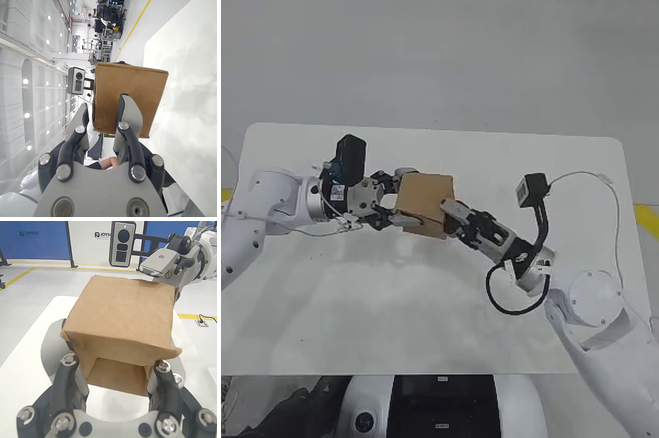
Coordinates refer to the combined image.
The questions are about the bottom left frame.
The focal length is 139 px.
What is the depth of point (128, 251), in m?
0.22
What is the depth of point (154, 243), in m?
0.23
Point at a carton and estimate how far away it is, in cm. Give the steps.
Pixel: (120, 315)
Opposite edges: (65, 321), (171, 343)
Size in pixels = sqrt((171 - 65)^2 + (343 - 321)^2) = 108 px
Physical size ≈ 7.3 cm
Distance = focal length * physical size / size in pixels = 139 * 7.3 / 108 = 9.4 cm
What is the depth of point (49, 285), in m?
2.21
